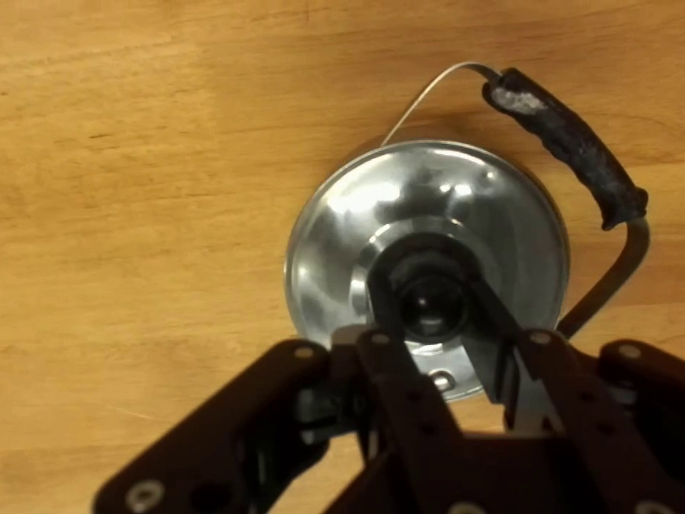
Estimate depth: the lid @ <344, 214>.
Answer: 175 mm
Which sits further from the lens, the spot at <186, 479> or the dark knob @ <429, 306>?
Answer: the dark knob @ <429, 306>
How far does the camera sit from the spot at <47, 171>?
Answer: 263 mm
